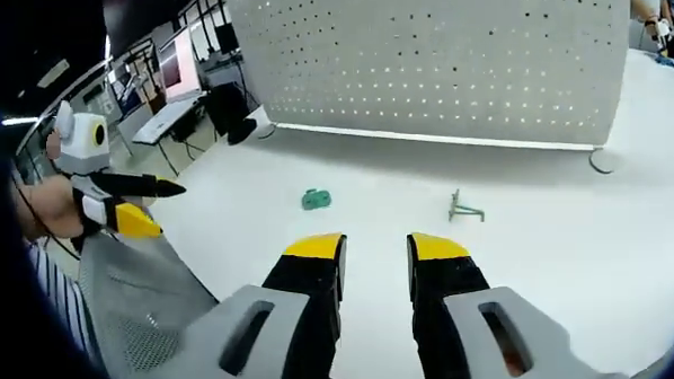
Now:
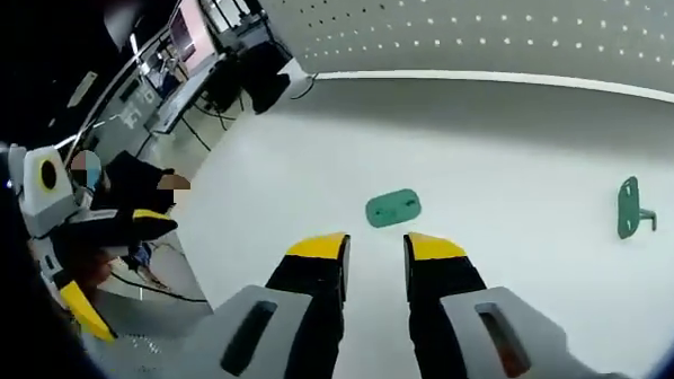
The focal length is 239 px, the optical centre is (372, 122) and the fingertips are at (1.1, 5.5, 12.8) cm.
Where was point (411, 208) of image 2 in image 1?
[325, 200]
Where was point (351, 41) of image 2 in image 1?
[307, 99]
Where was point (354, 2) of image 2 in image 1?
[316, 67]
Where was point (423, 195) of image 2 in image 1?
[333, 195]
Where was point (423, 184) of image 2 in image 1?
[335, 190]
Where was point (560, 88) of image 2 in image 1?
[457, 145]
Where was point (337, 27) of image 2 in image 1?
[299, 88]
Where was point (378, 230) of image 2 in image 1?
[307, 212]
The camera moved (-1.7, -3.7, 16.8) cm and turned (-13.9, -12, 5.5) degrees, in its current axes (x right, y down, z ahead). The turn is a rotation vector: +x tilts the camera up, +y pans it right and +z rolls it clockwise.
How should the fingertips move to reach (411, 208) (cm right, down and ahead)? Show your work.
Match in image 1: (325, 200)
Lens distortion: small
Without the rotation = (325, 200) rotated by (13.9, 12, -5.5) degrees = (381, 140)
Disparity in y = 140 - 208 = -68 px
Pixels from centre = 140 - 122 = 18 px
Depth = (focal length × move down - pixels from centre × move ahead) / disparity = (239 × (-3.7) - 18 × 16.8) / (-68) = (-884.3 - 302.4) / (-68) = -1186.7 / (-68) = 17.5 cm
Right of the camera ≈ 3.1 cm
Down from the camera ≈ 6.6 cm
Offset = (right, down, depth) - fingertips = (3.1, 6.6, 17.5) - (1.1, 5.5, 12.8) = (2.0, 1.1, 4.7) cm
Between the fingers? no
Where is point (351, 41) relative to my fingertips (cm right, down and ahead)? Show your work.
Match in image 1: (307, 99)
Lens distortion: small
Without the rotation = (307, 99) rotated by (13.9, 12, -5.5) degrees = (352, 44)
Disparity in y = 44 - 41 = 3 px, too small to triangulate
Depth by eye ≈ 31.0 cm
Right of the camera ≈ -2.9 cm
Down from the camera ≈ -11.0 cm
Offset = (right, down, depth) - fingertips = (-2.9, -11.0, 31.0) - (1.1, 5.5, 12.8) = (-4.0, -16.5, 18.2) cm
Between the fingers? no
